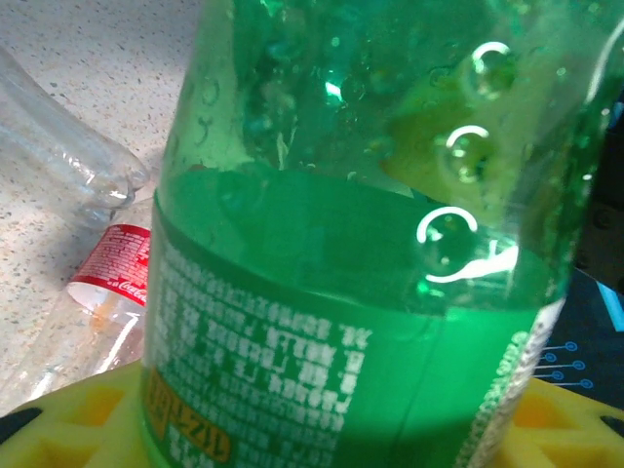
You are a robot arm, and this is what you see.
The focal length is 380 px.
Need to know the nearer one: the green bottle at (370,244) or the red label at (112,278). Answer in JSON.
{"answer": "green bottle"}

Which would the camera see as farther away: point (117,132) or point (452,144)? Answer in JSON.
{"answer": "point (117,132)"}

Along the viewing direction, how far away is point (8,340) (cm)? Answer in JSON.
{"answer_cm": 22.5}

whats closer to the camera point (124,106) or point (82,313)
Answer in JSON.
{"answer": "point (82,313)"}

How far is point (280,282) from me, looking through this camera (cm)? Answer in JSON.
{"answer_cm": 4.6}

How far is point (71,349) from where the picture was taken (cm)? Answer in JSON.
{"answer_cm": 24.6}

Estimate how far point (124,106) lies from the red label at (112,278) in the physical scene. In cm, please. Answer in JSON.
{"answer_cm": 17.3}

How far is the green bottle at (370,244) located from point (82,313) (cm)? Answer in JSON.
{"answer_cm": 27.2}

